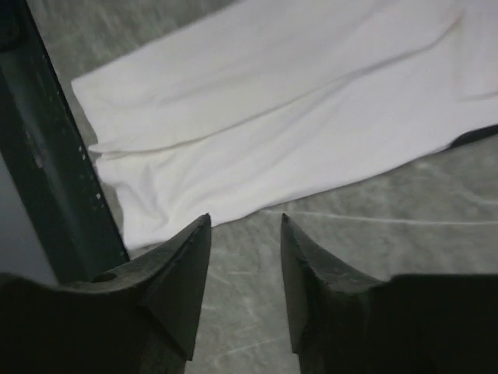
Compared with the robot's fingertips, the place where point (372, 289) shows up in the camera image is lower.
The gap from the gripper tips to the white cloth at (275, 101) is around 20.6 cm.
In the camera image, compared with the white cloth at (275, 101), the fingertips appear lower.
